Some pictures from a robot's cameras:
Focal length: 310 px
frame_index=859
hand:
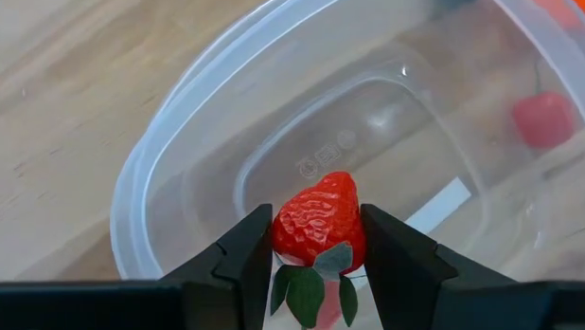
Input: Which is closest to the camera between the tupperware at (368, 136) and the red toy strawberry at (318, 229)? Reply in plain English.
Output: Between the tupperware at (368, 136) and the red toy strawberry at (318, 229), the one more in the foreground is the red toy strawberry.
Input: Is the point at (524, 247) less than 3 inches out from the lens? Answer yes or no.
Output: no
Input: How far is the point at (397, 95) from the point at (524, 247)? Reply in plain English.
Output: Straight-line distance, the point at (397, 95) to the point at (524, 247): 4.1 inches.
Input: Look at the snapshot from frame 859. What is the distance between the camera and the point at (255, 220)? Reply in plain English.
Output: The point at (255, 220) appears at a camera distance of 3.5 inches.
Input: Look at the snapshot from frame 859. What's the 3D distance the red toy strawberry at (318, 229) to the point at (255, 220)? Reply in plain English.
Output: A straight line from the red toy strawberry at (318, 229) to the point at (255, 220) would be 0.7 inches long.
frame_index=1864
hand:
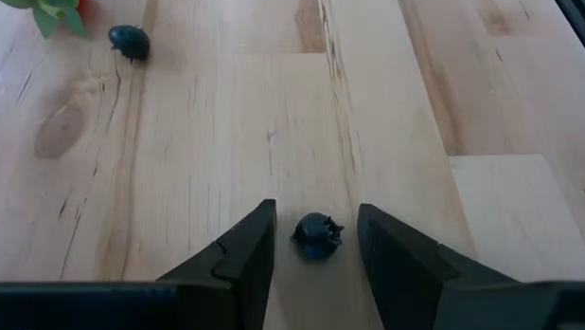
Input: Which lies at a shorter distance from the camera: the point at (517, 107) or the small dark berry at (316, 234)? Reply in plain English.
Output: Depth-wise, of the point at (517, 107) and the small dark berry at (316, 234), the nearer is the small dark berry at (316, 234).
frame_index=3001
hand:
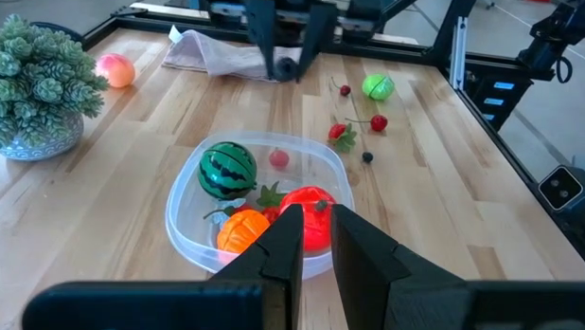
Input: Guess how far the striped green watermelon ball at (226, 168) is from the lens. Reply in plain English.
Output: The camera depth at the striped green watermelon ball at (226, 168) is 12.3 inches.
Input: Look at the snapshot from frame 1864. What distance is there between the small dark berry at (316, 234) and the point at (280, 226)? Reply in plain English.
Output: The distance separating the small dark berry at (316, 234) and the point at (280, 226) is roughly 0.6 inches.
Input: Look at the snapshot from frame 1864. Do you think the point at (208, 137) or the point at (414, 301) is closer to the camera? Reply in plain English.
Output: Of the two, the point at (208, 137) and the point at (414, 301), the one nearest the camera is the point at (414, 301).
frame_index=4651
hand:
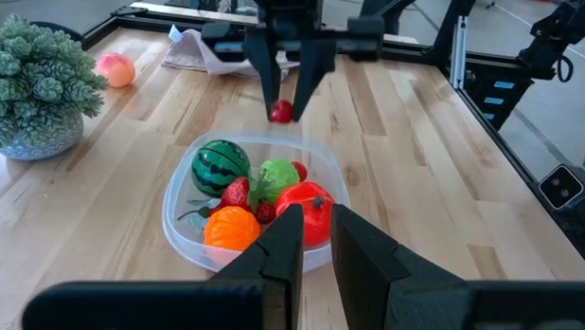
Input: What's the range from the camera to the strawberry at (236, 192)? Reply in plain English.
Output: The strawberry at (236, 192) appears at a camera distance of 11.6 inches.
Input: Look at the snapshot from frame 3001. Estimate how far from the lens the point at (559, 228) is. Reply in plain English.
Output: The point at (559, 228) has a depth from the camera of 14.4 inches.
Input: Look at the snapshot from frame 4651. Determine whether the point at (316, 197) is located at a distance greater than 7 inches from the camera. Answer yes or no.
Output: yes
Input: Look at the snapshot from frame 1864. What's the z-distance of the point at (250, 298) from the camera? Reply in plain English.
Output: The range from the camera to the point at (250, 298) is 2.8 inches.
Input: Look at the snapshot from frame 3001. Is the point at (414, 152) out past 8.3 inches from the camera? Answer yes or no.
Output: yes
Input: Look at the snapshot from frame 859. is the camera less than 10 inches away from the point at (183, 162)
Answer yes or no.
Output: yes
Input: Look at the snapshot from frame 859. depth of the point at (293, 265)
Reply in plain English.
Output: As far as I can tell, the point at (293, 265) is 3.7 inches from the camera.
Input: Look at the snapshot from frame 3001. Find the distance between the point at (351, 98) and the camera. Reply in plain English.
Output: The estimated depth of the point at (351, 98) from the camera is 22.3 inches.
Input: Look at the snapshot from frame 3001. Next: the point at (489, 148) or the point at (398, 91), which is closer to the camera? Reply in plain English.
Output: Comparing the point at (489, 148) with the point at (398, 91), the nearer to the camera is the point at (489, 148).
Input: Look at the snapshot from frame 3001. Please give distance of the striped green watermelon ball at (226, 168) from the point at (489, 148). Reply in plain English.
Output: The actual distance between the striped green watermelon ball at (226, 168) and the point at (489, 148) is close to 16.6 inches.
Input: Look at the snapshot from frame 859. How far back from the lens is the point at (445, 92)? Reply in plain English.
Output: The depth of the point at (445, 92) is 5.6 inches.
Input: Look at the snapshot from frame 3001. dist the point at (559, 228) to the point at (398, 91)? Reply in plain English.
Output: In the real scene, the point at (559, 228) and the point at (398, 91) are separated by 13.6 inches, point to point.
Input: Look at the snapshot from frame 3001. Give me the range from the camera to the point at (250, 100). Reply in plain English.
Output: The z-distance from the camera to the point at (250, 100) is 20.4 inches.
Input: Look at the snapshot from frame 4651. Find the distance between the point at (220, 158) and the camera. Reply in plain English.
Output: The camera is separated from the point at (220, 158) by 12.2 inches.
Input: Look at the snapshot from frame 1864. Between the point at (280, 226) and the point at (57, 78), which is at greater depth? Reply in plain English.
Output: Measured from the camera, the farther of the point at (280, 226) and the point at (57, 78) is the point at (57, 78).
